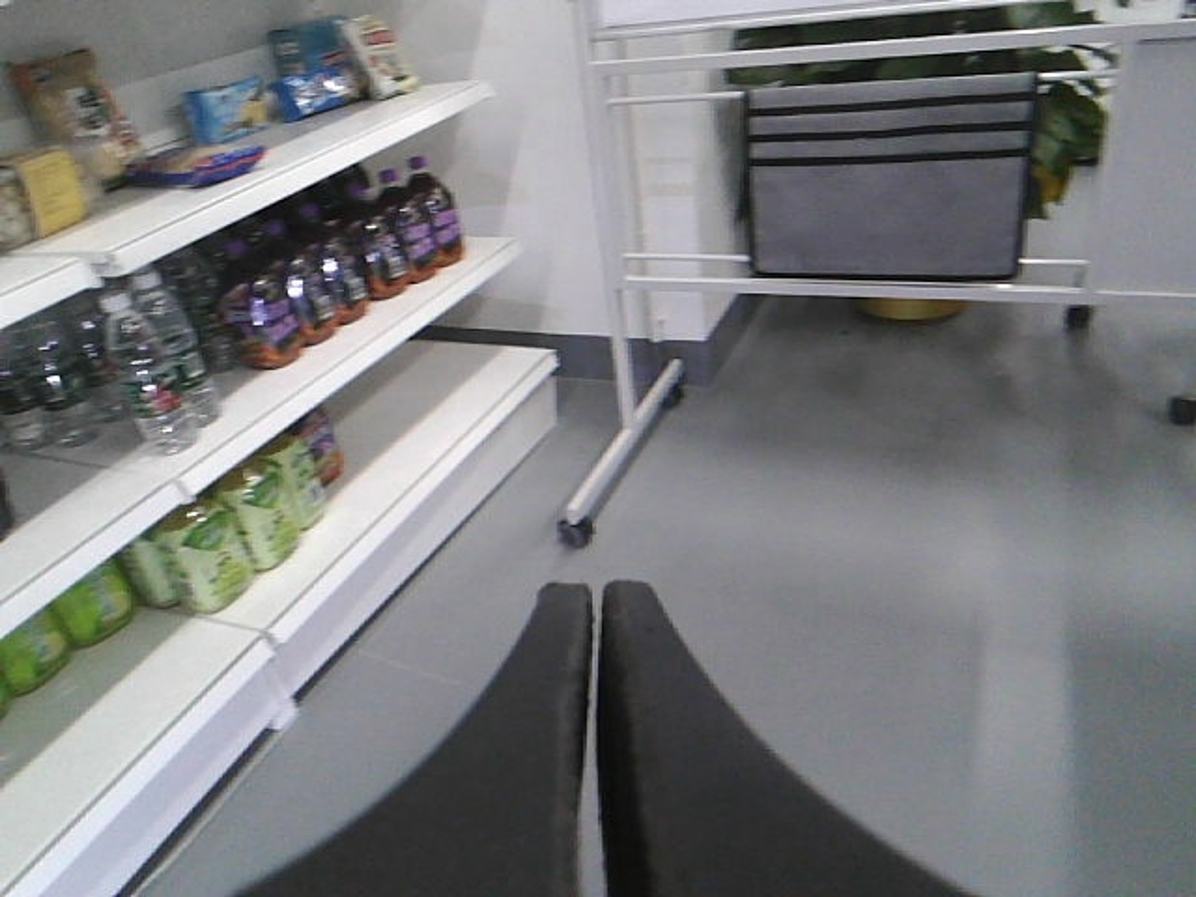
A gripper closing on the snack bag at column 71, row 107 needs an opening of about eleven centimetres.
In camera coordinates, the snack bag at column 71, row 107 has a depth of one hundred thirty-two centimetres.
